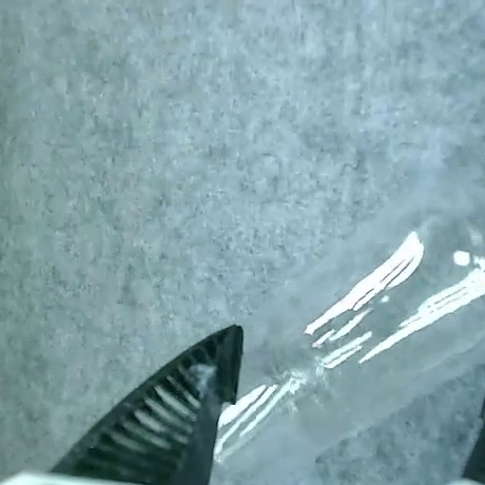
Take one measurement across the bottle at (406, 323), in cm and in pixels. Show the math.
Actual size ~ 4.8 cm
Edge pixels: (357, 233), (439, 382)
Apparent size = sqrt((439 - 357)**2 + (382 - 233)**2) = 170 px
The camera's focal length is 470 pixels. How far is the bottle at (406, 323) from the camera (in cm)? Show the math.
Depth = focal length * actual size / apparent size = 470 * 4.8 / 170 = 13.3 cm
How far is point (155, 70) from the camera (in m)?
0.173
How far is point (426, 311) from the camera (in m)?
0.134
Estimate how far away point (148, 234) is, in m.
0.184
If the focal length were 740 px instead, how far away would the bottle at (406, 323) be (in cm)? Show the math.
Depth = focal length * actual size / apparent size = 740 * 4.8 / 170 = 20.9 cm
